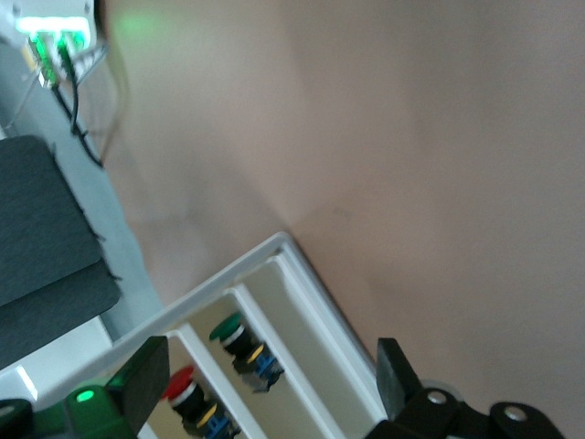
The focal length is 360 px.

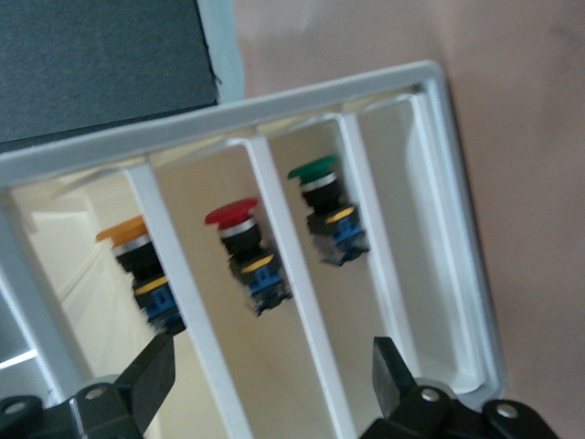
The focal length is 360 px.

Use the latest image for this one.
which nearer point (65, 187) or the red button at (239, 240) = point (65, 187)
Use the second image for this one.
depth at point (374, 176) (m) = 0.294
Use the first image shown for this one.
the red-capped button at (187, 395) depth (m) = 0.312
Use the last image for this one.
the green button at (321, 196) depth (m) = 0.255
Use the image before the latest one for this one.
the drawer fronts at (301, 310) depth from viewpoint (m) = 0.408
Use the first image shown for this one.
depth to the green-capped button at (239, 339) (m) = 0.350
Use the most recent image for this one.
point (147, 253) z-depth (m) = 0.221
